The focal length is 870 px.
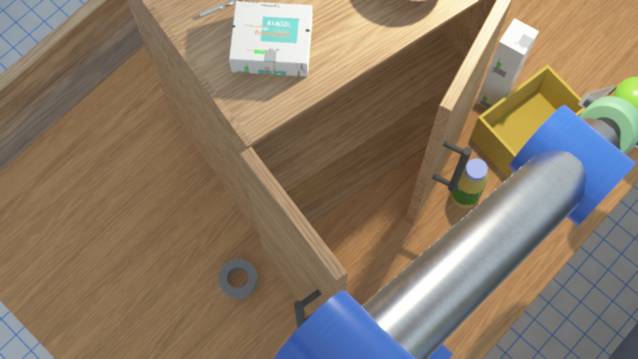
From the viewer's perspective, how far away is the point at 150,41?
3.659 ft

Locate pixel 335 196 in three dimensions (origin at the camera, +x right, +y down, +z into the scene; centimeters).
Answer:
(2.6, 2.7, 132.7)

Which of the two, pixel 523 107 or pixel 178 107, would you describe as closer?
pixel 178 107

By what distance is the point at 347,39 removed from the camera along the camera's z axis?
3.132ft

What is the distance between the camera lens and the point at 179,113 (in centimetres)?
131.1

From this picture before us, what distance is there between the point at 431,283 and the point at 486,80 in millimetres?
598

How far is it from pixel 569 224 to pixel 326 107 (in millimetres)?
439

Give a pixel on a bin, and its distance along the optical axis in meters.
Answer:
(522, 116), 1.376 meters

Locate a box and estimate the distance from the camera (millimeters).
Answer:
(506,63), 1238 millimeters

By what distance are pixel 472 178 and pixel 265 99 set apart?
414 mm

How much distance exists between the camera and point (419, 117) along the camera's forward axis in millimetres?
1372

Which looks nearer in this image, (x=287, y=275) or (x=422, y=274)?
(x=422, y=274)

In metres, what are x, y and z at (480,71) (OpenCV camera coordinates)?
(0.199, -0.133, 1.067)

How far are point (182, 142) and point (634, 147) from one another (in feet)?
2.33

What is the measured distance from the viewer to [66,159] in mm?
1358

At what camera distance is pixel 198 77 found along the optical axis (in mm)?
939

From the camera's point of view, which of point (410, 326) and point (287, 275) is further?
point (287, 275)

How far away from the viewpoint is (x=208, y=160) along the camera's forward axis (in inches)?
52.32

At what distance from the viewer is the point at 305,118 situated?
114.7cm
